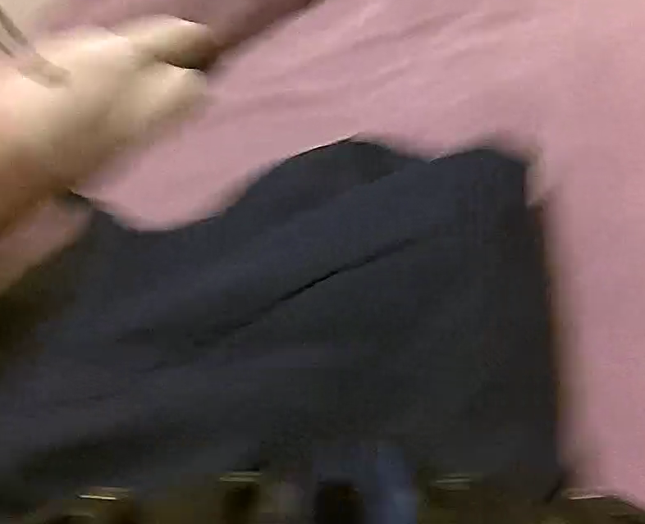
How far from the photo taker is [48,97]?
1.703 feet

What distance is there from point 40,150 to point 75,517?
0.529 m

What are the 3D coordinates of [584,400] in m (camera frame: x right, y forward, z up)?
(0.085, 0.183, -0.044)

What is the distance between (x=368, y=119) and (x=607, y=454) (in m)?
0.263

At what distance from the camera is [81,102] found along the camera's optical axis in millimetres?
523

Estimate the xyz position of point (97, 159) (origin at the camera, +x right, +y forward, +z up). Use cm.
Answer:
(-21.3, 54.9, 9.9)

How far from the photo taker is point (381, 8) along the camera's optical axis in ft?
1.683

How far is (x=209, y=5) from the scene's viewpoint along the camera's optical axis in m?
0.602

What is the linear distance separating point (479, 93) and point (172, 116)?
0.309 metres

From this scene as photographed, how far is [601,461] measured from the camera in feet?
0.543

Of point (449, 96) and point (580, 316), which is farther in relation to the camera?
point (449, 96)

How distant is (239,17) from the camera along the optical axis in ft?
2.006

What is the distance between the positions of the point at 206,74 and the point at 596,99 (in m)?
0.431

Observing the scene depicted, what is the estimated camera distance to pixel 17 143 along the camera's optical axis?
523 mm

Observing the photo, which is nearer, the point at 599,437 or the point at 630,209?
the point at 599,437

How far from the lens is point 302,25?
579 millimetres
